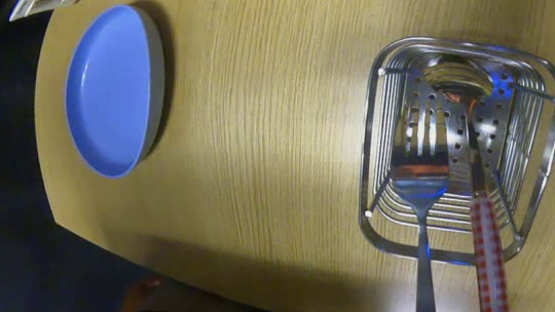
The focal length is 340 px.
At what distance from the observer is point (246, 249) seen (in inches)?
12.97

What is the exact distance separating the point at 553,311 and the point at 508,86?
22.8cm

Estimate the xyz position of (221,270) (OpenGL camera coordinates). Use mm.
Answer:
(-72, -140, -363)

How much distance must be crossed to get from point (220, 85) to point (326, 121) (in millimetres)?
105

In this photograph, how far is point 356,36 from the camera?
0.707 ft

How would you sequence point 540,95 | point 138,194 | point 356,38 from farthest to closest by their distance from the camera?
1. point 138,194
2. point 356,38
3. point 540,95

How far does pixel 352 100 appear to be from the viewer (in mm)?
229

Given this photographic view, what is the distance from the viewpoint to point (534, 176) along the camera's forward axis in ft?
0.556

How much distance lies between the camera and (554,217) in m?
0.171

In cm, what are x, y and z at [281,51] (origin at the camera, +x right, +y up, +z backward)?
(-0.4, 8.9, -24.8)

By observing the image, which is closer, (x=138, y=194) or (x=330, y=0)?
(x=330, y=0)

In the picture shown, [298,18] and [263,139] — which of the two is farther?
[263,139]

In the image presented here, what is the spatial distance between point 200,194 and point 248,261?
90 mm

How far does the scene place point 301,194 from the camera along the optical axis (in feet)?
0.901

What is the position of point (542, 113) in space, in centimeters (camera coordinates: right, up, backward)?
(15.2, 3.8, -15.6)

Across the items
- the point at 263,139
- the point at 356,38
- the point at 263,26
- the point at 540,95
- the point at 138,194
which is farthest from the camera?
the point at 138,194

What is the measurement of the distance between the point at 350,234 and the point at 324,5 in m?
0.205

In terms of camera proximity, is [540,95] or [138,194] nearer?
[540,95]

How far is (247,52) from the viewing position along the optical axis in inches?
10.37

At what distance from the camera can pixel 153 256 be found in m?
0.432

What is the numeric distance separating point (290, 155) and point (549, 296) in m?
0.256

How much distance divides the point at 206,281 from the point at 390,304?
0.230 metres

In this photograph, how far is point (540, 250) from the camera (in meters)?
0.181
